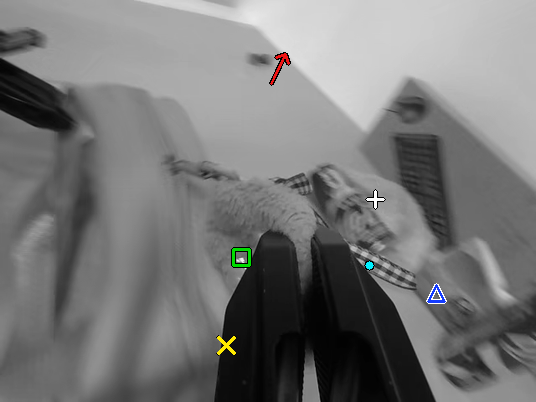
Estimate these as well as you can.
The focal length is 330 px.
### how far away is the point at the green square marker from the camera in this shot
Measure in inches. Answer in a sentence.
The camera is 4.4 in from the point at the green square marker.

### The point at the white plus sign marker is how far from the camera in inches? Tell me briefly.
About 19.9 in.

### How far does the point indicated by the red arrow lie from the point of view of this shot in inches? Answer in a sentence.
It's about 33.5 in away.

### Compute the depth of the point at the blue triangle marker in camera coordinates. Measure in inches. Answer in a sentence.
I'd estimate 16.2 in.

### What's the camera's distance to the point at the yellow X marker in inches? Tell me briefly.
About 2.4 in from the camera.

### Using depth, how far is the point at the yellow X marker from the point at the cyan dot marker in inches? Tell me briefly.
Close to 15.9 in.

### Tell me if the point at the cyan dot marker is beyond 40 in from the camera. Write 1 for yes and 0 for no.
0

